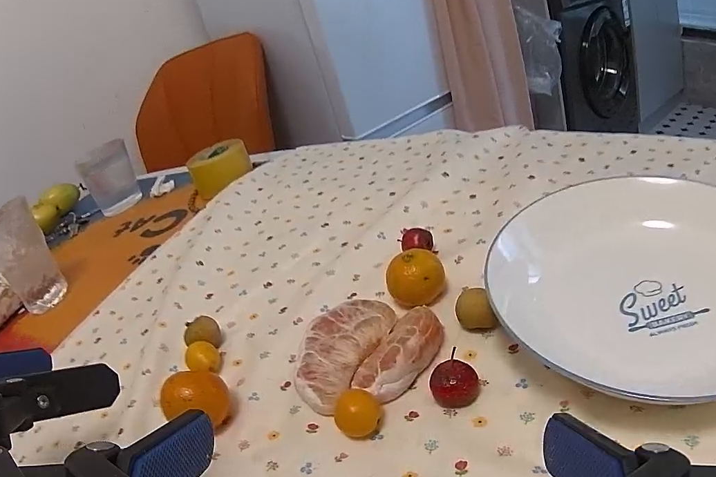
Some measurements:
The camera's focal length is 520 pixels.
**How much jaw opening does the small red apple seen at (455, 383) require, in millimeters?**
about 26mm

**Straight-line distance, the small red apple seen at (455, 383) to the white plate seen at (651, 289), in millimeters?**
about 143mm

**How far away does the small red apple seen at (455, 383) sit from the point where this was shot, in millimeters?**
about 263mm

